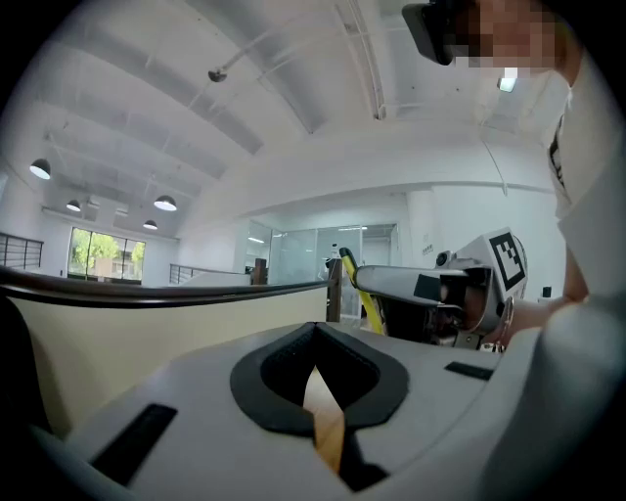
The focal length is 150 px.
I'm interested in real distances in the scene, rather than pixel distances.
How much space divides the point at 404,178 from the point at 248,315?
2060 mm

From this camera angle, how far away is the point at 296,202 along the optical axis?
7.419 feet

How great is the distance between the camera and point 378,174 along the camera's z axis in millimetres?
1709

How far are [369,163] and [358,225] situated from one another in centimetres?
190.8

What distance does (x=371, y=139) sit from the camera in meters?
1.825

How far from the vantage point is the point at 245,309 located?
0.488m

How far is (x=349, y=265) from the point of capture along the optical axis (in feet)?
0.492

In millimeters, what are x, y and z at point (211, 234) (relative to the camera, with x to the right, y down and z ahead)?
(-2745, -428, 3498)

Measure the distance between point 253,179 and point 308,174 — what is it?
4.381 feet

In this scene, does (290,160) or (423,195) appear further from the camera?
(290,160)

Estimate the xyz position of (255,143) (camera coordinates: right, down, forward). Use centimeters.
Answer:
(-129.2, -238.0, 273.6)

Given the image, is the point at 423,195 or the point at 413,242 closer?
the point at 423,195

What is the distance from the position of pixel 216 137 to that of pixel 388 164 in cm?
329.5

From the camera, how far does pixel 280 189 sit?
2396 mm

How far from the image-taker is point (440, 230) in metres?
1.327

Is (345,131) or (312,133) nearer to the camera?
(345,131)

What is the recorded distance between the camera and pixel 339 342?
7.7 cm
